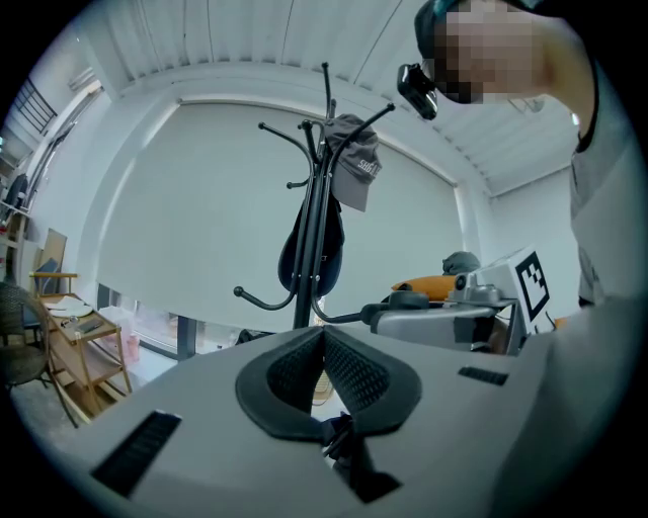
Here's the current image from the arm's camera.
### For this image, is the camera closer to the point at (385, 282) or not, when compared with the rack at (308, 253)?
No.

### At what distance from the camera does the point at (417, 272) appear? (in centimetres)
119.9

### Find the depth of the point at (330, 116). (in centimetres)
37.3

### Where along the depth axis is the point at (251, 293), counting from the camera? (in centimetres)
80.8

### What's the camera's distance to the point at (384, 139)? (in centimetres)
130.8

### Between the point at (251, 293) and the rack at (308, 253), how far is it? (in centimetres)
66.5

